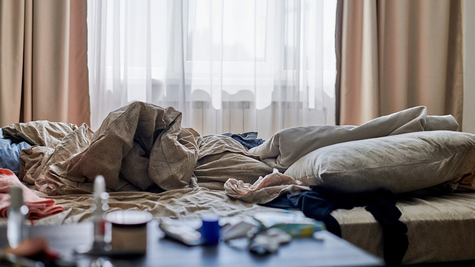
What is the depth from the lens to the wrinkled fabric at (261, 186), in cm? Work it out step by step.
Edges: (227, 195), (298, 180)
Actual size across the line of sight ≈ 23.7 cm
Size in the image = √((298 − 227)² + (195 − 180)²) = 73 px
Focal length ≈ 420 px
Depth = focal length × actual size / size in the image = 420 × 23.7 / 73 = 136.4 cm
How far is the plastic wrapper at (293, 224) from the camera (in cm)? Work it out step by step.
Edges: (260, 224), (324, 224)
Actual size across the line of sight ≈ 12.6 cm
Size in the image = 324 − 260 = 64 px
Depth = focal length × actual size / size in the image = 420 × 12.6 / 64 = 82.7 cm
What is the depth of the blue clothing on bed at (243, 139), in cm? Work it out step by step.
Edges: (222, 134), (265, 140)
Actual size across the line of sight ≈ 20.8 cm
Size in the image = √((265 − 222)² + (140 − 134)²) = 43 px
Depth = focal length × actual size / size in the image = 420 × 20.8 / 43 = 203.2 cm
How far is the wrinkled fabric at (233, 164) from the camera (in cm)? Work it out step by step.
Edges: (193, 170), (273, 169)
Actual size across the line of sight ≈ 30.8 cm
Size in the image = √((273 − 193)² + (170 − 169)²) = 80 px
Depth = focal length × actual size / size in the image = 420 × 30.8 / 80 = 161.7 cm
